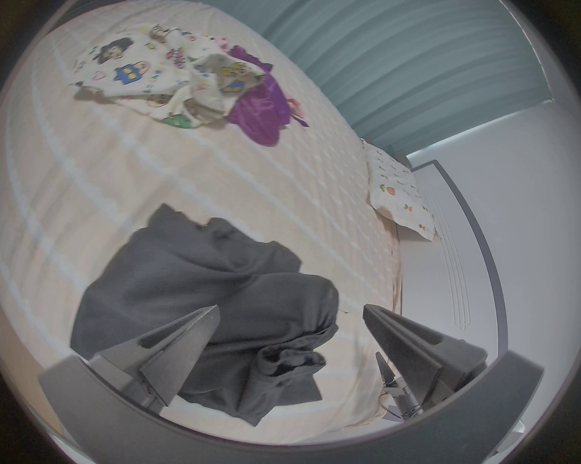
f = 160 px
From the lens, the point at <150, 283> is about 10.3 cm away.
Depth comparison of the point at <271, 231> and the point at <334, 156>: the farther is the point at <334, 156>.
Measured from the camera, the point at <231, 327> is 14.0 cm away.
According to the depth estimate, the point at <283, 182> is 28.5 cm from the camera.
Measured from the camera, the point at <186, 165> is 17.1 cm away.
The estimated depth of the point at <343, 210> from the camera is 41.9 cm.
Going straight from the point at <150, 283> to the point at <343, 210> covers 42.9 cm.
